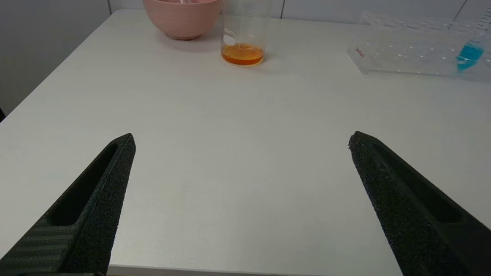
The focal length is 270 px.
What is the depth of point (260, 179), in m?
0.277
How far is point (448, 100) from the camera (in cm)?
39.7
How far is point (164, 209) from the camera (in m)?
0.247
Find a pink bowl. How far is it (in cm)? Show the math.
Pixel: (184, 20)
Edge pixels: (150, 20), (216, 20)
Apparent size = 216 − 150 = 66 px
Real size ≈ 11.8 cm
Distance = focal length × real size / apparent size = 270 × 11.8 / 66 = 48.3 cm
